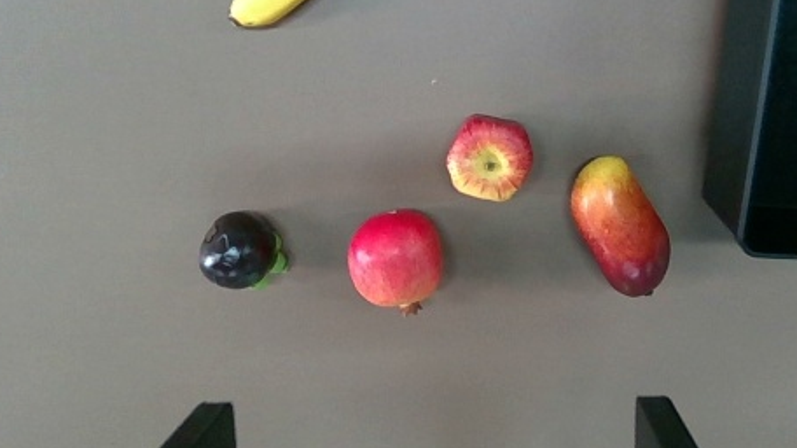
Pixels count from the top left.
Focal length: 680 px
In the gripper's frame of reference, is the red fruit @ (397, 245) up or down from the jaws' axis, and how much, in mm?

down by 37

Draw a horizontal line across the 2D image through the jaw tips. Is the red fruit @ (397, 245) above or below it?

above

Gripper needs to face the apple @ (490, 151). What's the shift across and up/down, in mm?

right by 15 and up by 37

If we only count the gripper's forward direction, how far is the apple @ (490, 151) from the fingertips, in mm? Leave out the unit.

350

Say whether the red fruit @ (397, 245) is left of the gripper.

yes

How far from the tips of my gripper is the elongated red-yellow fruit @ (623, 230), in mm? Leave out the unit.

386

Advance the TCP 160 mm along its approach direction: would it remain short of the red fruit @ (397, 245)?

yes

